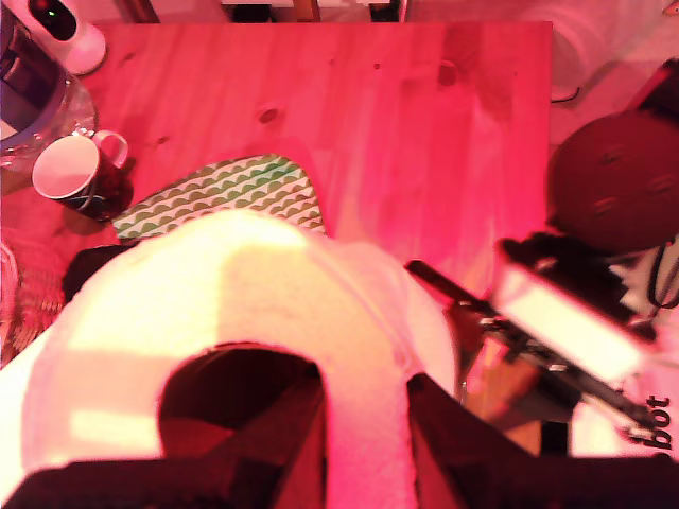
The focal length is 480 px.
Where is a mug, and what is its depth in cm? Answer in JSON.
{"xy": [76, 175], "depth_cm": 56.4}
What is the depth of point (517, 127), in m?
0.562
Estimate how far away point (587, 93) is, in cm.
137.1
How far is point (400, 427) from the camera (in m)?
0.100
